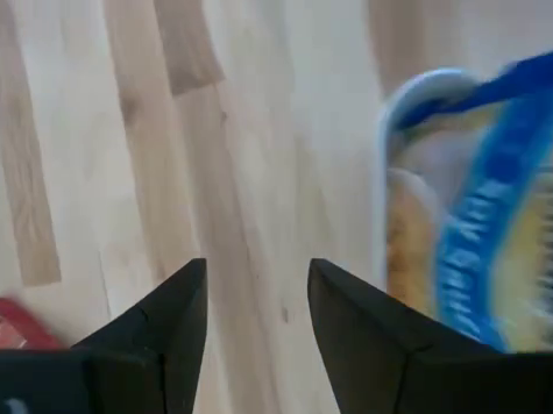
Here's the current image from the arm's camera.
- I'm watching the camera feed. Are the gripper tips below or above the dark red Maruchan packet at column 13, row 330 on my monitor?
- Above.
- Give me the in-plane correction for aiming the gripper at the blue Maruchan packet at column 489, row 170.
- Right: 12.8 cm / up: 0.7 cm.
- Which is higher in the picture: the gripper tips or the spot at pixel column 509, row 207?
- The spot at pixel column 509, row 207.
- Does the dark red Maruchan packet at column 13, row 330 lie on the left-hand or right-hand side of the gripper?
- Left.
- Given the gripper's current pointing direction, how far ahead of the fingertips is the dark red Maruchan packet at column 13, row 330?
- 14.5 cm.
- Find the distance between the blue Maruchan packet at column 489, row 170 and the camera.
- 19.5 cm.
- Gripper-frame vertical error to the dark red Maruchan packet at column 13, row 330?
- Down: 13.4 cm.
